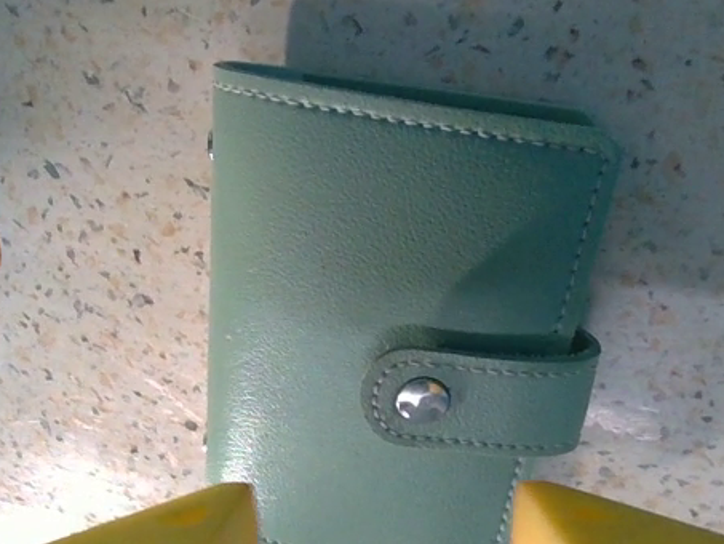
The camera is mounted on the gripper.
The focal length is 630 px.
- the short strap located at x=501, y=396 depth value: 11.5 centimetres
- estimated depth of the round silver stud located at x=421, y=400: 11.5 centimetres
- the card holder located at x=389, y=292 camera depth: 11.6 centimetres
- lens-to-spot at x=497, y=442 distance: 11.8 centimetres
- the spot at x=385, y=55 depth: 12.3 centimetres
